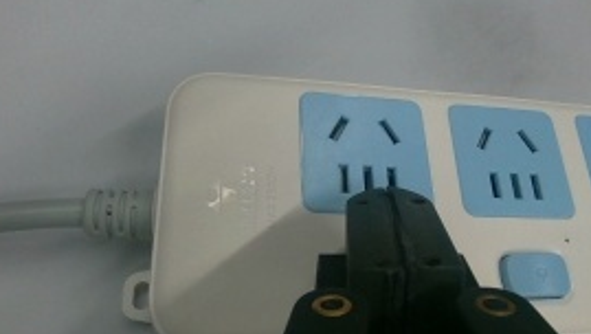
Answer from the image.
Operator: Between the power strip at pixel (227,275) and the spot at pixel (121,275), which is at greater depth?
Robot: The spot at pixel (121,275).
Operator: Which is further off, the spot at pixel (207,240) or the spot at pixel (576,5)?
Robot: The spot at pixel (576,5).
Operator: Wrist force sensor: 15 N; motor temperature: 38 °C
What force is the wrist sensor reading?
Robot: The wrist force sensor reads 15 N.
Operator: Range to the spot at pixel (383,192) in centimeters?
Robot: 10.2 cm.
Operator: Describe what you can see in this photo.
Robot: A white power strip with light blue socket panels lies on a plain grey surface, with a thick pale cord leaving its left end. A black gripper reaches in from the bottom of the view, in front of one of the socket panels. A light blue button sits on the strip to the right of the gripper.
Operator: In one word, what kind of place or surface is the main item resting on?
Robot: Tabletop
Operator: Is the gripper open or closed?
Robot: It looks closed.
